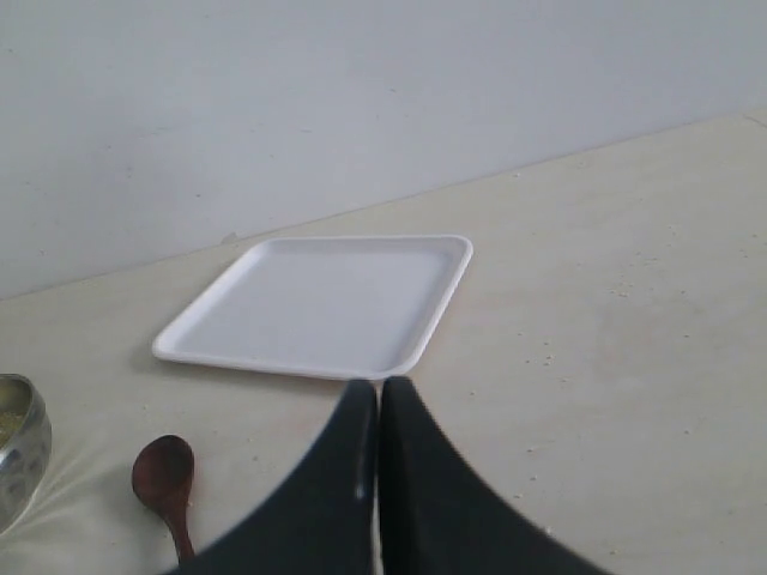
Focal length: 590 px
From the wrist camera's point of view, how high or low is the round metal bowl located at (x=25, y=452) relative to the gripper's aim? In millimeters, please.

Move 183 millimetres down.

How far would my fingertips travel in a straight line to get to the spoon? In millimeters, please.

About 323 millimetres straight-line.

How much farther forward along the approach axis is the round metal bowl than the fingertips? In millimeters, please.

The round metal bowl is 227 millimetres ahead.

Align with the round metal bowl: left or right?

My answer: left.

